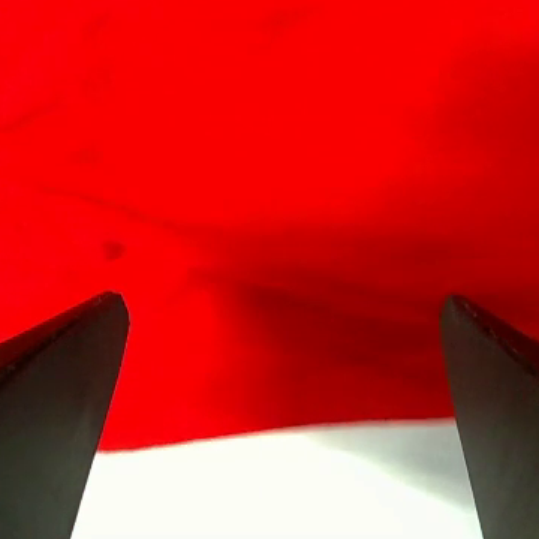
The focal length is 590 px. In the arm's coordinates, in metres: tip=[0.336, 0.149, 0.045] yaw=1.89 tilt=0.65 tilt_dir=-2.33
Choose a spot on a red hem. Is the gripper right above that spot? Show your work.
Red hem: at (322, 387)
Where the gripper would land: (324, 265)
Gap right in the picture ≈ -0.001 m
Gap up in the picture ≈ -0.045 m
Picture right, in the arm's axes = (cos(yaw), sin(yaw)) = (cos(1.89), sin(1.89)) = (-0.314, 0.949)
Picture up, in the arm's axes = (-sin(yaw), cos(yaw)) = (-0.949, -0.314)
Move = gap right · picture right + gap up · picture up = -0.001 · (-0.314, 0.949) + (-0.045) · (-0.949, -0.314) = (0.043, 0.013) m
Goal = tip + move = (0.336, 0.149) + (0.043, 0.013) = (0.379, 0.162) m
Distance to move = √(0.043² + 0.013²) = 0.045 m
Lined up (within 0.02 m)? 0.045 ≥ 0.02, so no
